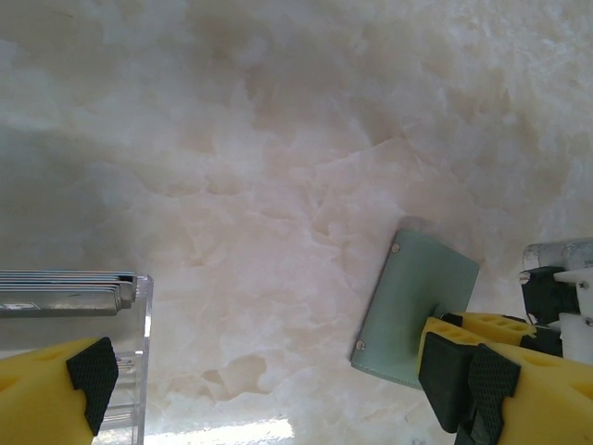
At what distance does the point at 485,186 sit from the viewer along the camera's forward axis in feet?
1.015

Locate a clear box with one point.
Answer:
(142, 371)

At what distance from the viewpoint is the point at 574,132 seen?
14.05 inches

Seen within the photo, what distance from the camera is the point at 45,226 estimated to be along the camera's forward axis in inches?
7.36

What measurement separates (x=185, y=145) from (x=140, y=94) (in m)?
0.037

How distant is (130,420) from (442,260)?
23.2cm

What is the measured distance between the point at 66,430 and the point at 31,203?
149 millimetres

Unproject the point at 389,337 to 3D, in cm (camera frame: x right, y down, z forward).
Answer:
(7.1, 8.0, 25.9)

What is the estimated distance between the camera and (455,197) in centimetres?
29.6

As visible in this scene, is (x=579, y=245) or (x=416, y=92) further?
(x=416, y=92)

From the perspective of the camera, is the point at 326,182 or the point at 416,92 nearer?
the point at 326,182

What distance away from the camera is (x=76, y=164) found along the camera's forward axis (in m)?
0.192

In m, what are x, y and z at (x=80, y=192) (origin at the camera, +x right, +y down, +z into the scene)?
(-0.112, -0.018, 0.193)

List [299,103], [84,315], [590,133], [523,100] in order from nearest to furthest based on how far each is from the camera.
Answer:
1. [84,315]
2. [299,103]
3. [523,100]
4. [590,133]

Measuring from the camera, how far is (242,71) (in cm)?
22.6

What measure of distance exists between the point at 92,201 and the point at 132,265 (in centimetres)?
4.1

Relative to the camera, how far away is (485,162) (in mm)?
310

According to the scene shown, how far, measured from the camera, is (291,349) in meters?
0.241
